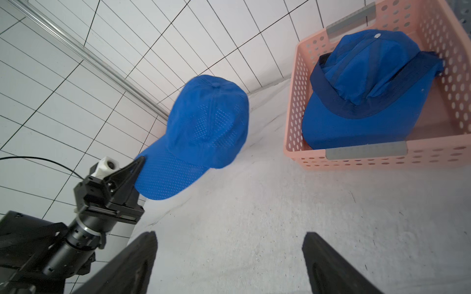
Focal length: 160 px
How far is the baseball cap at (202, 142) from my fingertips?
6.2 inches
